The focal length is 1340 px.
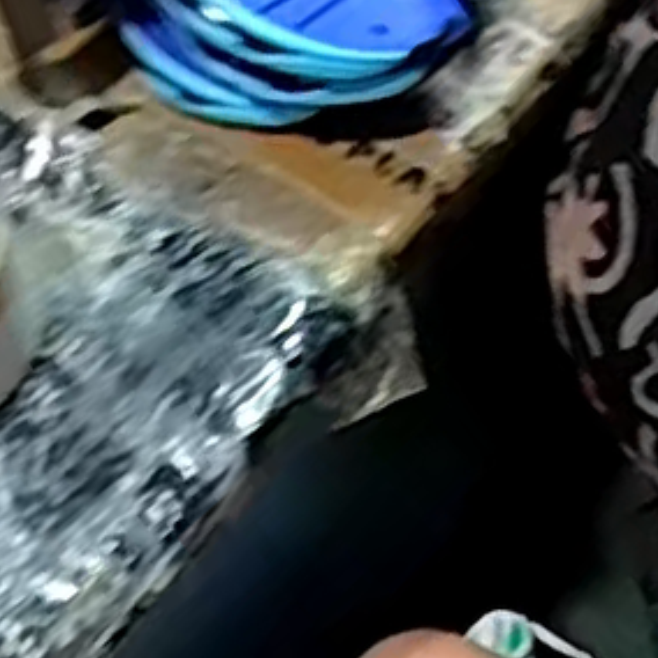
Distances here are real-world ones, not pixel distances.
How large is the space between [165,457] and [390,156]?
13.9cm

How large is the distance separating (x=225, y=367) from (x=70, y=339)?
55 millimetres

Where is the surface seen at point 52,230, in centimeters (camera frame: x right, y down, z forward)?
(-9.7, -3.5, 46.8)

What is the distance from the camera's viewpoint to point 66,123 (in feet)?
1.570

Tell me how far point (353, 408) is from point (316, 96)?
0.110 metres

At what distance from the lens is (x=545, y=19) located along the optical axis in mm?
502

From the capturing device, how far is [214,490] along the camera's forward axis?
419mm

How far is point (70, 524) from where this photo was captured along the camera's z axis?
41.1cm

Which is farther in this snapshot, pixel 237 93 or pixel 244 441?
pixel 237 93

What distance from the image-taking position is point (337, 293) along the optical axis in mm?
459

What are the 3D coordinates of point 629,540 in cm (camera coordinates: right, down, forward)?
(19.7, 13.9, 88.4)

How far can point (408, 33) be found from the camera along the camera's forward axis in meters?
0.453

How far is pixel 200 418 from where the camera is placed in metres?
0.430

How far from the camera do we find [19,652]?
0.393 meters

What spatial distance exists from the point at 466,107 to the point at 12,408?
195 millimetres

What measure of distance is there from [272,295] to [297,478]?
0.445m

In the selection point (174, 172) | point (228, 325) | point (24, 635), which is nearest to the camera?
point (24, 635)

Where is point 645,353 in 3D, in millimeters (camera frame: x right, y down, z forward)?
(120, 9, 510)

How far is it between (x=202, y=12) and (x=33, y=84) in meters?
0.074

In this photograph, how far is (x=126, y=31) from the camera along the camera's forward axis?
49.1 centimetres

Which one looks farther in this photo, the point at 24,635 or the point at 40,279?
the point at 40,279

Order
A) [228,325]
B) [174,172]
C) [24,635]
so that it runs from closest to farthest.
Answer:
[24,635] < [228,325] < [174,172]

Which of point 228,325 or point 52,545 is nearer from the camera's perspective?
point 52,545
